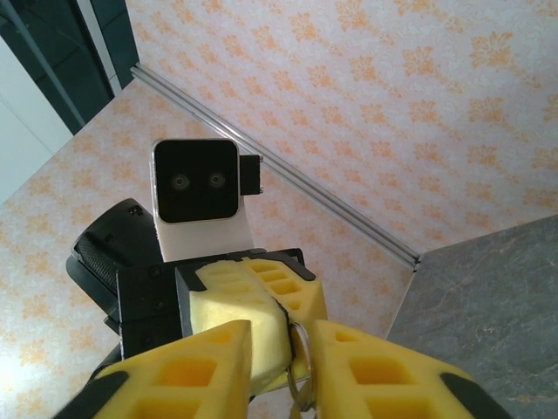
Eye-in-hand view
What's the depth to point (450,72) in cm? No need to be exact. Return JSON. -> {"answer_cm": 49}
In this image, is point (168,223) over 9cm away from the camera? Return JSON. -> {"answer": true}
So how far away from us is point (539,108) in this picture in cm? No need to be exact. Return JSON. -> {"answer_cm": 46}
